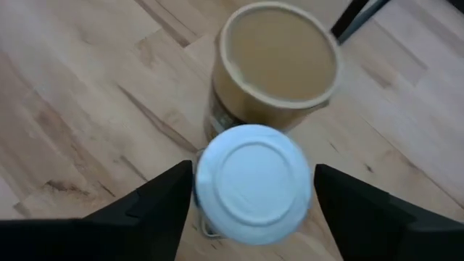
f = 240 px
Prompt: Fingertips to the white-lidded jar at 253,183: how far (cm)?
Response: 2.3 cm.

